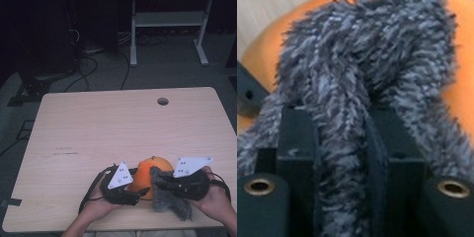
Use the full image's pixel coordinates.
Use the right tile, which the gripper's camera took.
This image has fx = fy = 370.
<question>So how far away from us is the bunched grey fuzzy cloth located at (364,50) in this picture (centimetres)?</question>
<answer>9 cm</answer>
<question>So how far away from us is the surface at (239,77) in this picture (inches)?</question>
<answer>5 in</answer>
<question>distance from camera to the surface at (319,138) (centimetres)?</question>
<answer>9 cm</answer>
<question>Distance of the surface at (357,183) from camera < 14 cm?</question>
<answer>Yes</answer>
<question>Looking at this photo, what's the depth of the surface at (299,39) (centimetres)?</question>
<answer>10 cm</answer>
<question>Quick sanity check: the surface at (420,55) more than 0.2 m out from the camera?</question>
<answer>No</answer>
